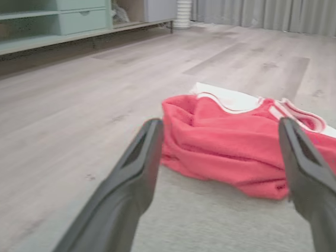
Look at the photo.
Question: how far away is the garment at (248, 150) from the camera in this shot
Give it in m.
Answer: 0.265 m

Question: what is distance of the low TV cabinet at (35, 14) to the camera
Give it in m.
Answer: 1.775 m

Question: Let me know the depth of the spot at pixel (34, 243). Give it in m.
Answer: 0.252 m

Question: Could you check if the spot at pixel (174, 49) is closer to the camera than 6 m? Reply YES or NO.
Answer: YES

